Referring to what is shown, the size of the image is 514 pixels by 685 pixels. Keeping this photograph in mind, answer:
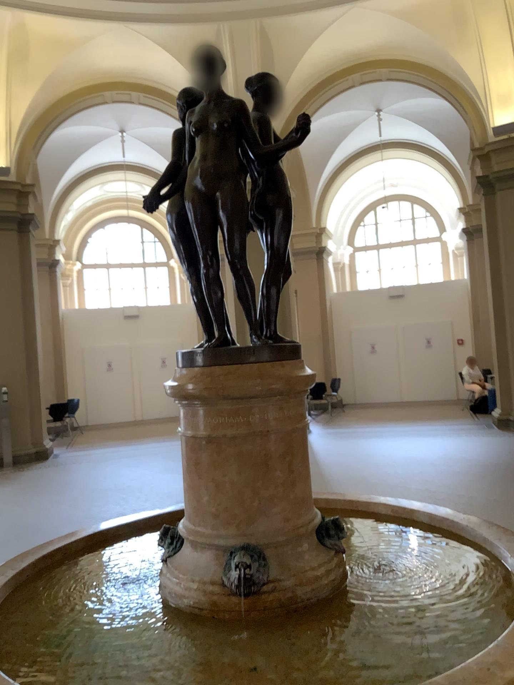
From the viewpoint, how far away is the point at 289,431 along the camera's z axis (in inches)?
73.6

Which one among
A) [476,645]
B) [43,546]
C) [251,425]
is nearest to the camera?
[476,645]

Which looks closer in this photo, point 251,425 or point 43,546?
point 251,425

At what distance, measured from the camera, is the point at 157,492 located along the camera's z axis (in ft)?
15.8

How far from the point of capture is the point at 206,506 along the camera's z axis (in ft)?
6.02

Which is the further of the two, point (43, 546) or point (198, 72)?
point (43, 546)

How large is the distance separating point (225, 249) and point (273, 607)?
1.11 metres

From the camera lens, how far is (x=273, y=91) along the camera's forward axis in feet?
6.84

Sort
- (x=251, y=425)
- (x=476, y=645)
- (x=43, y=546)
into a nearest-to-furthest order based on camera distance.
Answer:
(x=476, y=645)
(x=251, y=425)
(x=43, y=546)

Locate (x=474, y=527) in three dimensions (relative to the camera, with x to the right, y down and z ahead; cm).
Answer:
(83, 72, 221)

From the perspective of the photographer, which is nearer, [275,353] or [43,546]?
[275,353]

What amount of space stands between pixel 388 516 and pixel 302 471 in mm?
852

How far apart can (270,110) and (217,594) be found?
1.65 metres

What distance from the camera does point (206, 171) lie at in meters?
1.84

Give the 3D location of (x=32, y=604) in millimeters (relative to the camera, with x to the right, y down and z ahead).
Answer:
(-825, 965, 2094)

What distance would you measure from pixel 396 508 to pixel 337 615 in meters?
0.83

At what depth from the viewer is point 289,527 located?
6.03 ft

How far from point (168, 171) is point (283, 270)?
53 centimetres

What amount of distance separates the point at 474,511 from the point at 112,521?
2.28 metres

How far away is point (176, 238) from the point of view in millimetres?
2127

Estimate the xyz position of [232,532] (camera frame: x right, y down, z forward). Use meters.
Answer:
(-0.08, 0.60, 1.79)

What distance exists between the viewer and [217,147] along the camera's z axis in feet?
6.04

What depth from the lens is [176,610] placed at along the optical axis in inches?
70.7
